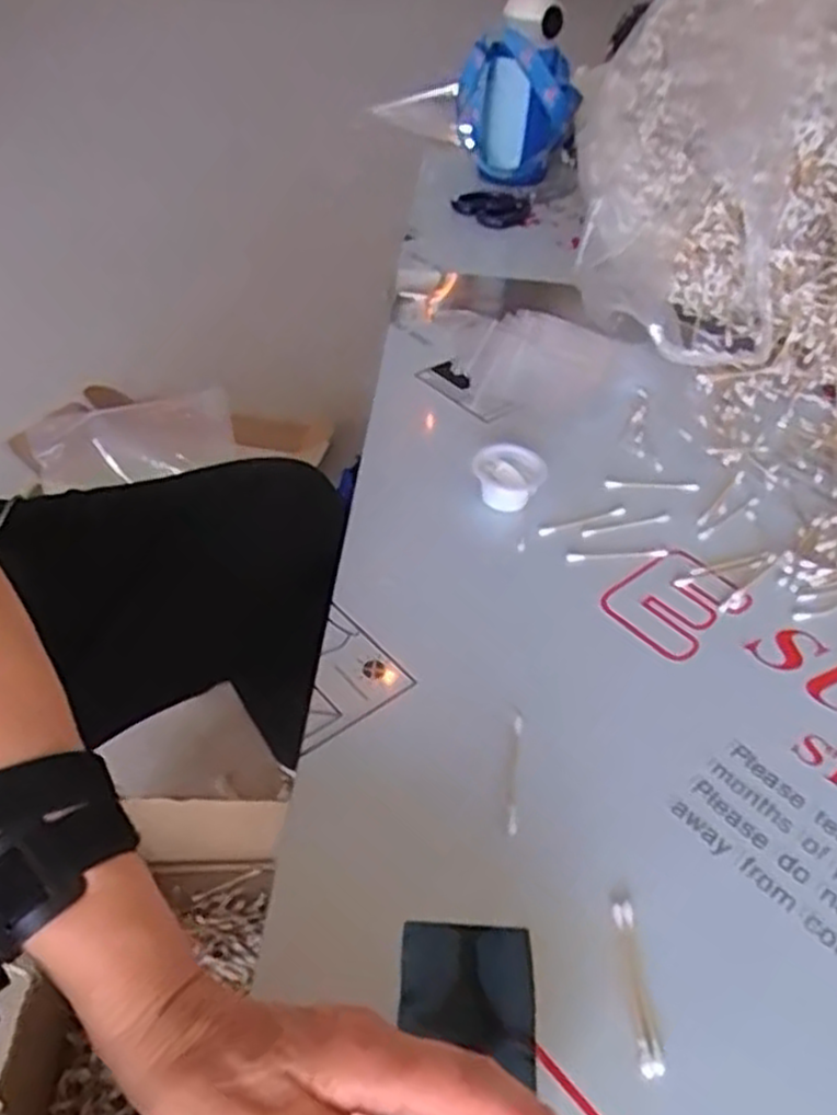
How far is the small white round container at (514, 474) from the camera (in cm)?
63.0
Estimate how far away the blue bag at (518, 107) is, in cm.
109.6
